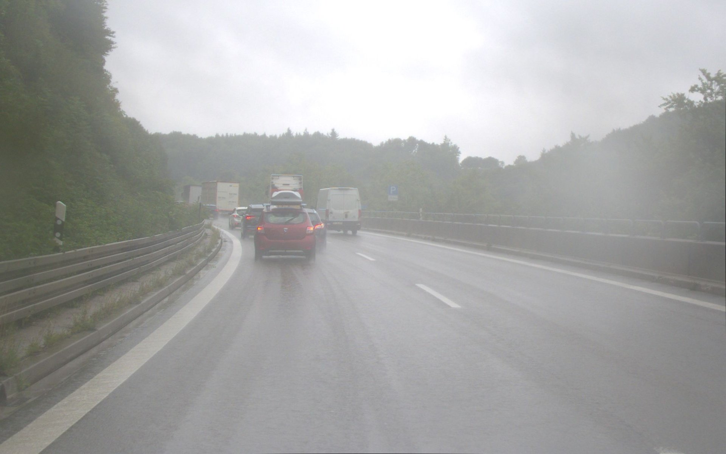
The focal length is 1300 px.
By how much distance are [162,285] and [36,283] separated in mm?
5305

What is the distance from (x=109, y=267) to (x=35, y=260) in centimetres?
349

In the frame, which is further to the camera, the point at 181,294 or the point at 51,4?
the point at 51,4

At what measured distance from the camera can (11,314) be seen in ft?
44.7

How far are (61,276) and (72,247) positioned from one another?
0.43 m

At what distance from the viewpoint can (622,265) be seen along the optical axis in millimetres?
30819

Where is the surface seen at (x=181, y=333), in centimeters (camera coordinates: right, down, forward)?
(-218, 135, 1579)

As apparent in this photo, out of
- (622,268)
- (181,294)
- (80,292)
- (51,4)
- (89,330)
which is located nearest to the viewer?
(89,330)

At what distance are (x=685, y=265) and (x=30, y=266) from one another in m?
16.9

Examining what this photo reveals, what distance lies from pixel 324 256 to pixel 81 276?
16578 mm

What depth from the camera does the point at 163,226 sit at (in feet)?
98.4

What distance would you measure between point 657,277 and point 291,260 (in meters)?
11.2

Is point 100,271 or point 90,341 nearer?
point 90,341

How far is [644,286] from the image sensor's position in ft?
83.2

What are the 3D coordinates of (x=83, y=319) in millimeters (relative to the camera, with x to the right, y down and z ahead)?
(-3138, 1088, 14658)

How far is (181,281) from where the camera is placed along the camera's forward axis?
24437 mm

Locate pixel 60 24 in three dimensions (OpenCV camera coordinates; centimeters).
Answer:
(-1122, -733, 4843)

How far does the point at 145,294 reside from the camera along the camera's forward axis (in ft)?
62.5

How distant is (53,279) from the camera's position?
16191 millimetres

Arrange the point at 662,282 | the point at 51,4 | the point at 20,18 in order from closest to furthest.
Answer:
the point at 662,282 → the point at 20,18 → the point at 51,4

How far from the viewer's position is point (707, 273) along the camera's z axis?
2580 centimetres

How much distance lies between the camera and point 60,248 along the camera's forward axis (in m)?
17.8

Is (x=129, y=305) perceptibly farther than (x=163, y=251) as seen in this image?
No
